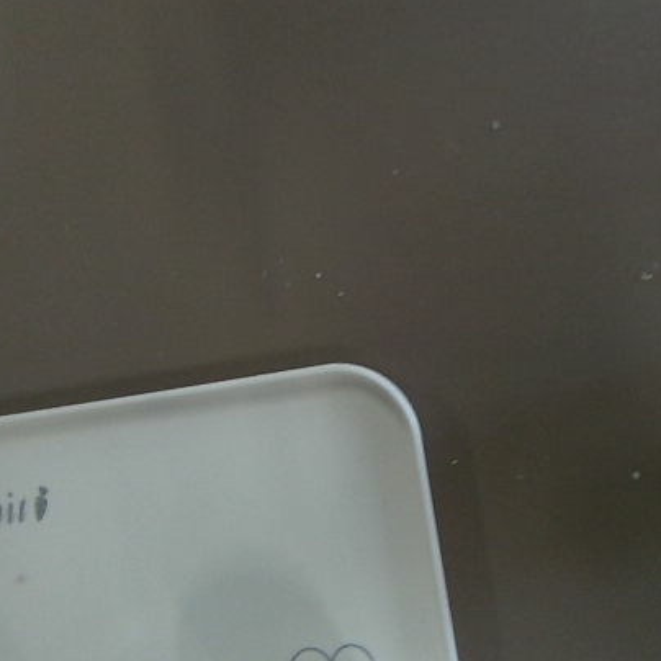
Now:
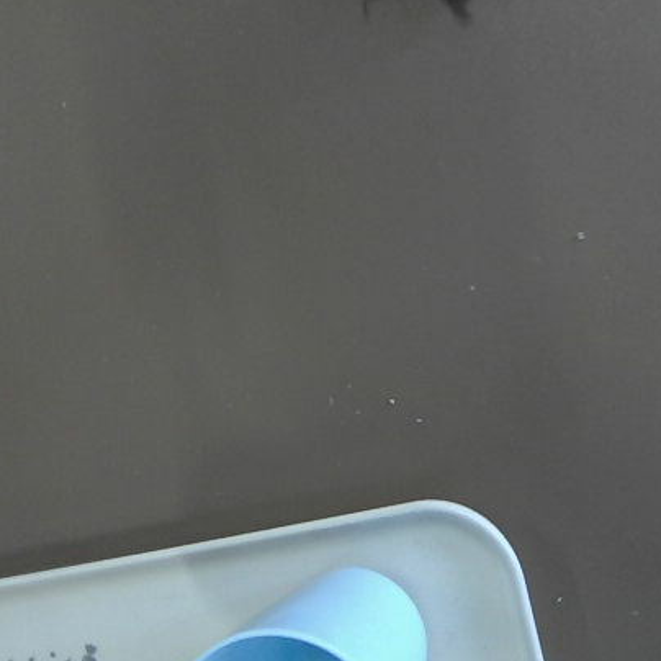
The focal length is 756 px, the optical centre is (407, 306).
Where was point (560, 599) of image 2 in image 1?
[456, 460]
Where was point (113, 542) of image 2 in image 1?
[67, 394]
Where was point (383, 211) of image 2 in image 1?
[319, 98]
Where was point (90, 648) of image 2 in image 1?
[43, 490]
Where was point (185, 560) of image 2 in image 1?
[128, 412]
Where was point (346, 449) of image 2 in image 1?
[274, 316]
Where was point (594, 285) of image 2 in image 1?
[504, 172]
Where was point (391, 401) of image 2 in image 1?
[317, 274]
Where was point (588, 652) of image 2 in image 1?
[478, 508]
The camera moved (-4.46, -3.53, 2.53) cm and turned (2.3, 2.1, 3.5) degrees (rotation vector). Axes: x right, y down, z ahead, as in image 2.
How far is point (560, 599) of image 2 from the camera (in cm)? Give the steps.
Same point in image 1: (456, 460)
Lens distortion: small
With the camera's turn undone = (456, 460) rotated by (-2.3, -2.1, -3.5) degrees = (439, 489)
Disparity in x = 439 - 560 = -121 px
Pixels from centre = 439 - 407 = 32 px
Depth = (focal length · move right - pixels from centre · move ahead) / disparity = (756 · (-4.46) - 32 · 2.53) / (-121) = (-3371.76 - 80.96) / (-121) = -3452.72 / (-121) = 28.5 cm
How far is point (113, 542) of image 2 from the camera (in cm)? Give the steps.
Same point in image 1: (67, 394)
Lens distortion: small
With the camera's turn undone = (67, 394) rotated by (-2.3, -2.1, -3.5) degrees = (38, 449)
Disparity in y = 449 - 542 = -93 px
Pixels from centre = 449 - 306 = 143 px
Depth = (focal length · move down - pixels from centre · move ahead) / disparity = (756 · (-3.53) - 143 · 2.53) / (-93) = (-2668.68 - 361.79) / (-93) = -3030.47 / (-93) = 32.6 cm
